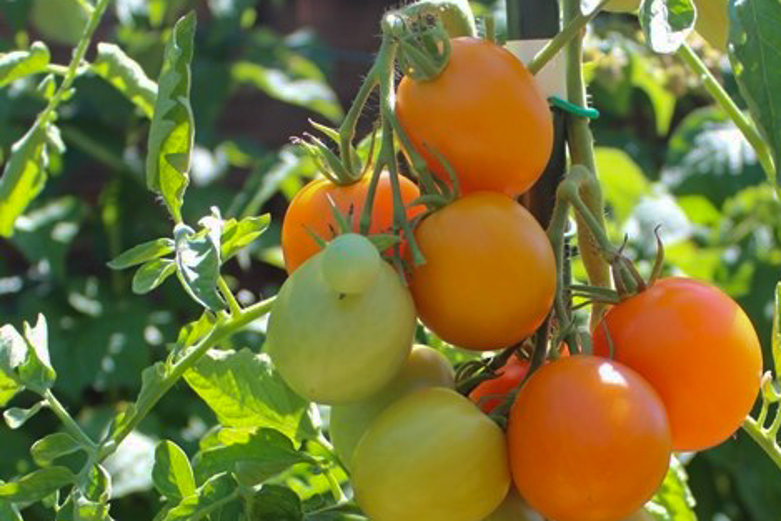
In this picture, how far from the camera is the yellow-green tomato at (340, 332)? In cm, please. Answer: 77.7 cm.
Checking: how far is the tomato cluster at (557, 408) from my camera right now? In cm, please. Answer: 78.6 cm.
Less than 100 cm from the camera: is that where the ripening tomato at (688, 357) is? Return a boolean. Answer: True
Calculate the distance from the yellow-green tomato at (340, 332) to the ripening tomato at (688, 357). In cm, please. Answer: 12.3 cm.
Camera distance of the spot at (402, 500)? In cm, please. Answer: 79.1 cm.
How far does the camera sit from the spot at (438, 137)? In cm, please. Answer: 81.5 cm.
Please tell me the depth of the spot at (665, 305) as seen from the camera. In cm, please. Answer: 82.6 cm.
